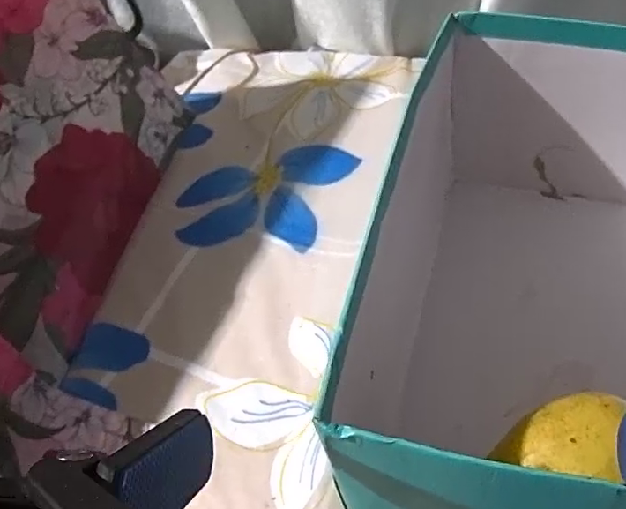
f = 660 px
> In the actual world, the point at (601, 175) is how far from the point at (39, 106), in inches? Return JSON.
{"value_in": 11.7}
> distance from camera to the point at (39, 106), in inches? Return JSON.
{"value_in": 12.5}
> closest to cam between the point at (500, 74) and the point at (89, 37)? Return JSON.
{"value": "point at (500, 74)"}
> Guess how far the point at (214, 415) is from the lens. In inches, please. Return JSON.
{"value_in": 11.4}
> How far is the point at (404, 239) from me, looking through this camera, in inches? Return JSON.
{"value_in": 9.7}
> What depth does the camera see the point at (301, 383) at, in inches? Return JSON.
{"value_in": 11.5}
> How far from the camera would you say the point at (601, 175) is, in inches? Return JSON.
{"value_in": 12.6}
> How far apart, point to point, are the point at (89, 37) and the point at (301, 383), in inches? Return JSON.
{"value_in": 9.0}
